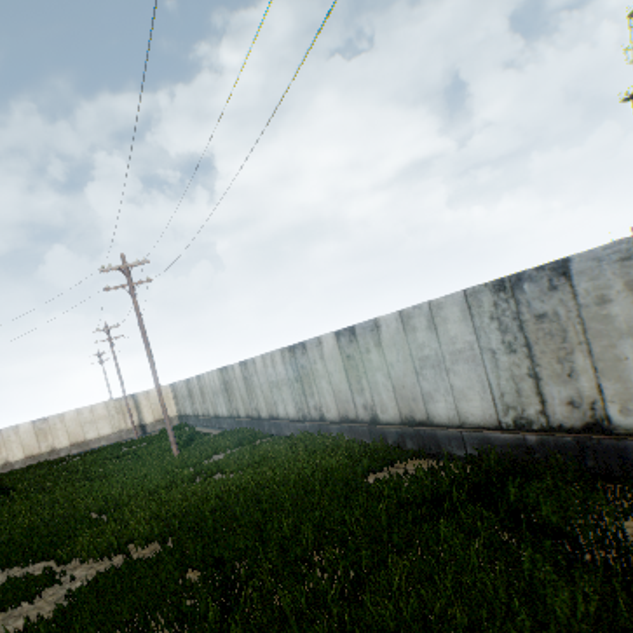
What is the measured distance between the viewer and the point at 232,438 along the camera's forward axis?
24.7m

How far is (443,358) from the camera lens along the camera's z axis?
12.9 metres

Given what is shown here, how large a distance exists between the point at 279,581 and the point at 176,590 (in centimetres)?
211

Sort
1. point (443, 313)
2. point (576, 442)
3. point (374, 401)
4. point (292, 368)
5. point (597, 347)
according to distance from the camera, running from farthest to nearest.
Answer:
point (292, 368) > point (374, 401) > point (443, 313) > point (576, 442) > point (597, 347)

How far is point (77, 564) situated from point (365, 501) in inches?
275

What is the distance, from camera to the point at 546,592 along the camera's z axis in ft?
19.7

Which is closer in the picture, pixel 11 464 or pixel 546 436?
pixel 546 436

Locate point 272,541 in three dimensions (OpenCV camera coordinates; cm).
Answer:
(-82, 416, 983)

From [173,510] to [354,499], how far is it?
16.4 ft

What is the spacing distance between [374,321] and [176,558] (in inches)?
316

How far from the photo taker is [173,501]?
14.9 meters

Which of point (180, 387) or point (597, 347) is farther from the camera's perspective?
point (180, 387)

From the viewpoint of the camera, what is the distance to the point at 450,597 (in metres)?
6.34

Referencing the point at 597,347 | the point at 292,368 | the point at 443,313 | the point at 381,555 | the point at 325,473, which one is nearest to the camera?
the point at 381,555

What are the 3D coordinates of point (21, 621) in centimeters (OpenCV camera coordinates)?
(-533, 555, 901)

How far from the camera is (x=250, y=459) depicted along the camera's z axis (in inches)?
743

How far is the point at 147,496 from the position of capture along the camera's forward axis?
1649cm

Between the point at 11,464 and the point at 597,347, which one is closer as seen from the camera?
the point at 597,347

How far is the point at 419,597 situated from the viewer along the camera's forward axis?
6490mm

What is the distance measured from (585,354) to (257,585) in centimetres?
638

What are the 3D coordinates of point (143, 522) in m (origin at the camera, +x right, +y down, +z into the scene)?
(-4.43, 5.30, 13.37)

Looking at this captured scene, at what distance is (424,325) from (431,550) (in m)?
6.33

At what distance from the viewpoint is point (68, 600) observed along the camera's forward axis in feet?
30.1
